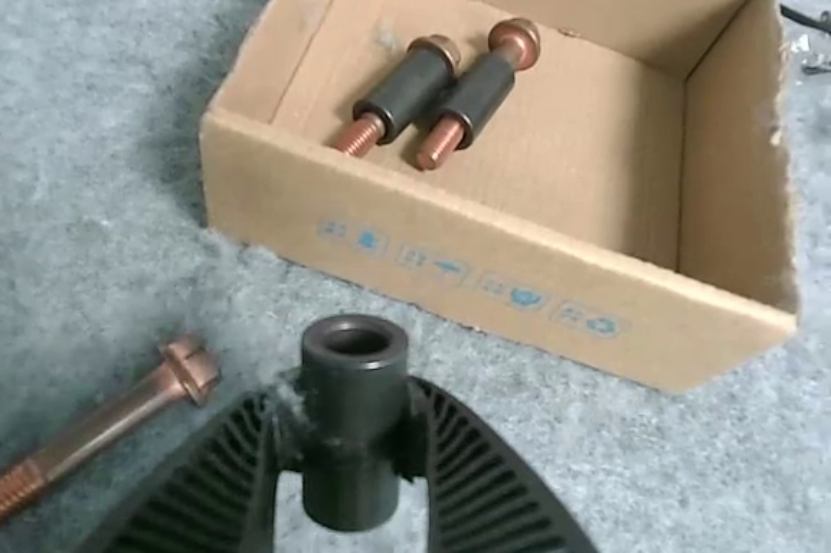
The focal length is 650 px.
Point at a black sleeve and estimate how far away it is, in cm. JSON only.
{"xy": [352, 419], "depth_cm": 10.7}
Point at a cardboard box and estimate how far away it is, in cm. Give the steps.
Pixel: (486, 282)
Opposite edges: (255, 22), (790, 203)
Size in pixels = √((790 - 255)² + (203 - 22)²) = 565 px
Actual size ≈ 15.5 cm
Distance from the camera = focal length · actual size / size in pixels = 650 · 15.5 / 565 = 17.8 cm
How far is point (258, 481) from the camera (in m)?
0.095
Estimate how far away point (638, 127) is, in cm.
25.5
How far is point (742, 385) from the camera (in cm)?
20.7
